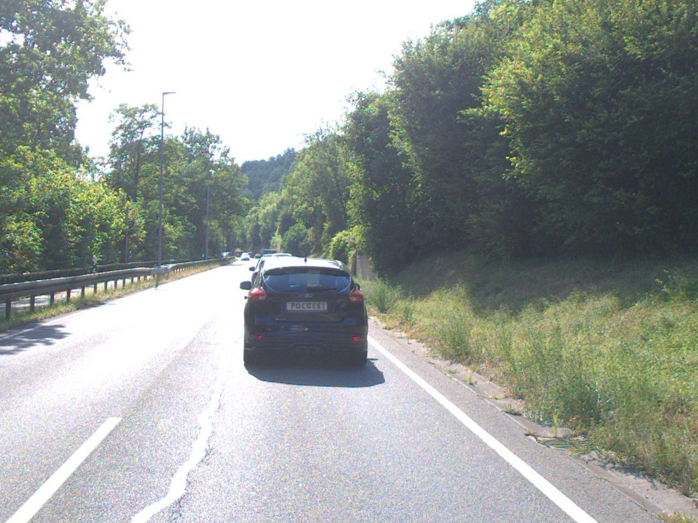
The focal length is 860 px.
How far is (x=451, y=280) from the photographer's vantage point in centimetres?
2493

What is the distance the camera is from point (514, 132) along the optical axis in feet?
59.6

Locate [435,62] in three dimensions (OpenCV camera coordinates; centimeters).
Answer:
(240, -530, 2419)

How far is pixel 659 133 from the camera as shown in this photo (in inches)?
598

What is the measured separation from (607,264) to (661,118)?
2.99 m

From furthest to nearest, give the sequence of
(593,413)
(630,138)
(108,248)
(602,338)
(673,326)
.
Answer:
1. (108,248)
2. (630,138)
3. (602,338)
4. (673,326)
5. (593,413)

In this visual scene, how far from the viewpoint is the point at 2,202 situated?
3113 cm

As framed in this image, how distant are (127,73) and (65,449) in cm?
3398

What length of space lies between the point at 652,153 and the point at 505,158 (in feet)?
20.1

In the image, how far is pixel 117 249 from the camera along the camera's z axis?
52172 millimetres

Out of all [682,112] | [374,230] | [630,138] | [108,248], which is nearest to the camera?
[682,112]

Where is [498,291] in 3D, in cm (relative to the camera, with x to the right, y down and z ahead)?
(344, 66, 2017)

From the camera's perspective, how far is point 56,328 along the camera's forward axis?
684 inches

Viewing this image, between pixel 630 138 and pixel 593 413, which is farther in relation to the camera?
pixel 630 138

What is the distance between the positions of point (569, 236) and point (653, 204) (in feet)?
5.90

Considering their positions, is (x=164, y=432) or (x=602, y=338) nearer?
(x=164, y=432)

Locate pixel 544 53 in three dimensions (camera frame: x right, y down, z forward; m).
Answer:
(4.05, -4.14, 18.19)

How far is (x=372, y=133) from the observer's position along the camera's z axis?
33108 millimetres

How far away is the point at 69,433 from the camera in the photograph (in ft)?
24.0

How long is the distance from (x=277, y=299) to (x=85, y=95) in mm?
17100

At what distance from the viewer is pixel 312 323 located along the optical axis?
11537 millimetres

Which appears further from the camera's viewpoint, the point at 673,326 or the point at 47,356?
the point at 47,356

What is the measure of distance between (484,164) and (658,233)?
17.5 ft
